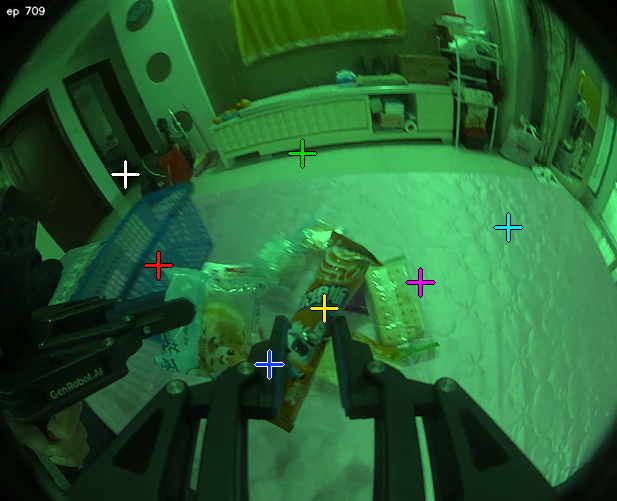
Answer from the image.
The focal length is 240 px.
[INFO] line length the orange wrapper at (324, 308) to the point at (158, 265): 10.2 inches
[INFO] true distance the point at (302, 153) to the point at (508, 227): 58.1 inches
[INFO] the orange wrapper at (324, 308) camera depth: 4.1 inches
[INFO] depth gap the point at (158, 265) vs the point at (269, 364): 7.2 inches
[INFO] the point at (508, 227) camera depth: 11.3 inches
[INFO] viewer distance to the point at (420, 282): 10.9 inches
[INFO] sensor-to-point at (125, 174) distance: 111.1 inches
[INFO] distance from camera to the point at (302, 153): 60.2 inches
